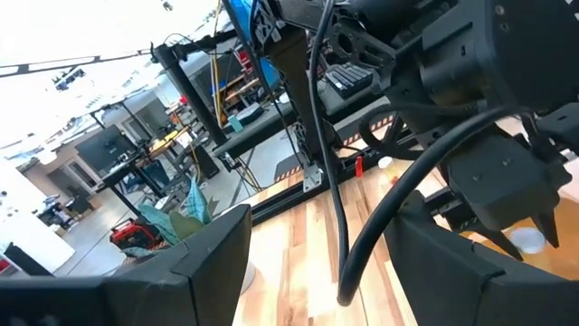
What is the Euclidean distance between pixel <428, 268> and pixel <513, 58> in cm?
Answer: 13.7 cm
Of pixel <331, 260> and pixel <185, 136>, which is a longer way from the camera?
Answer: pixel <185, 136>
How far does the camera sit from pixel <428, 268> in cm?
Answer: 7.7 cm
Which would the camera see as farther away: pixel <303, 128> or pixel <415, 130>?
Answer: pixel <303, 128>
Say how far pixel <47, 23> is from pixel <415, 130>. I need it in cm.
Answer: 445.5 cm
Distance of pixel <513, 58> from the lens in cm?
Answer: 15.2 cm
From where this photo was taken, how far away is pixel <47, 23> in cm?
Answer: 327.2 cm
